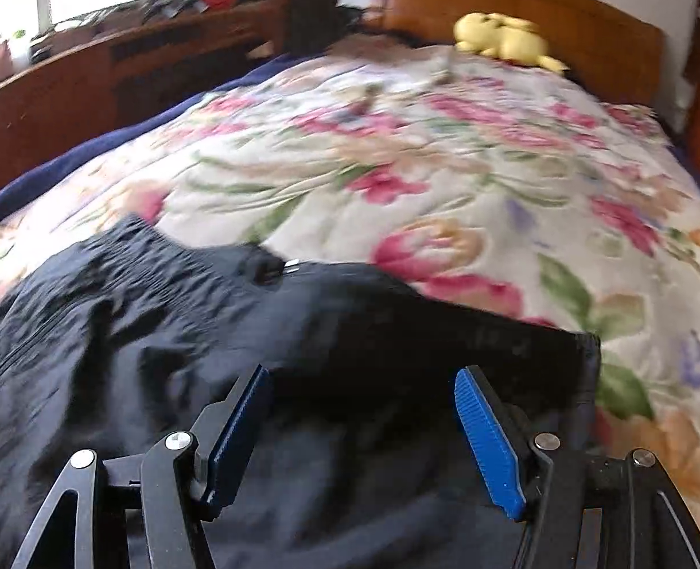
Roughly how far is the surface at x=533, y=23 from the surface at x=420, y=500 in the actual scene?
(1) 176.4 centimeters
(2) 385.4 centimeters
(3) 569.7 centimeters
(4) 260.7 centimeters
(1)
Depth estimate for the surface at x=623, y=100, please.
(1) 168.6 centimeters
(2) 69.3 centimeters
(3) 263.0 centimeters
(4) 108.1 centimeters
(4)
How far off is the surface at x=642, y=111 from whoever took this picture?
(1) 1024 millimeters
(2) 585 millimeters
(1)
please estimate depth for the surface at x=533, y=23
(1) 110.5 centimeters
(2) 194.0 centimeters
(1)
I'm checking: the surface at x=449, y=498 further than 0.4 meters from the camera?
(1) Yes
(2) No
(2)
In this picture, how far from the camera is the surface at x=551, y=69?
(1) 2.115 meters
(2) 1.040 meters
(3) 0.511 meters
(2)
